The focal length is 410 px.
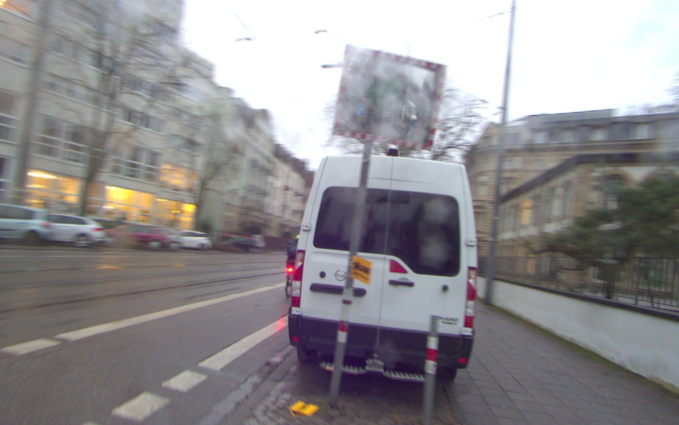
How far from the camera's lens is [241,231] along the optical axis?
191ft

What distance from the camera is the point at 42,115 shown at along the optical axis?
94.7 feet

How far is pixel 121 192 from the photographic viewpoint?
35.2 m

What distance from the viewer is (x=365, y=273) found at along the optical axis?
3.71 metres

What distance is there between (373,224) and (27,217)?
58.2ft

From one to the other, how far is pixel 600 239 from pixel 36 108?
114 feet

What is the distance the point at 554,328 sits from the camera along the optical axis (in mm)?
9411

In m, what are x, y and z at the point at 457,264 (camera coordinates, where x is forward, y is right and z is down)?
(4.30, 1.22, 0.52)

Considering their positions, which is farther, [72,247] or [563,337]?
[72,247]

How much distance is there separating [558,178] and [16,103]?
1361 inches

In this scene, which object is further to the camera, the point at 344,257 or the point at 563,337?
the point at 563,337

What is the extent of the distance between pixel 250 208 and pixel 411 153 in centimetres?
5530

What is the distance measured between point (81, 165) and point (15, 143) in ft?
21.8

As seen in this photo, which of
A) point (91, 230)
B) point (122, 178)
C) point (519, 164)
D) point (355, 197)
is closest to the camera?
point (355, 197)

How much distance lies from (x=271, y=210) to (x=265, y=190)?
6176 millimetres

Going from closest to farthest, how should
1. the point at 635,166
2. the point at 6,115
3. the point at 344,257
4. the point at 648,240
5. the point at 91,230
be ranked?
the point at 344,257, the point at 648,240, the point at 91,230, the point at 635,166, the point at 6,115

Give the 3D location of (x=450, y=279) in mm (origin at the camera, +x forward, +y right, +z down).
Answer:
(4374, 1166, 679)

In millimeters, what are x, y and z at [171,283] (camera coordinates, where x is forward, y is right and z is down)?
(10354, -4302, 1748)

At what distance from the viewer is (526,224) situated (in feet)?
110

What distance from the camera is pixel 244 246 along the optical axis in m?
41.9

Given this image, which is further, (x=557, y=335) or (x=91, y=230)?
(x=91, y=230)

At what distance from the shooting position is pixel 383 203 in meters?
4.27

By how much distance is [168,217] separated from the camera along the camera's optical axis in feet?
142
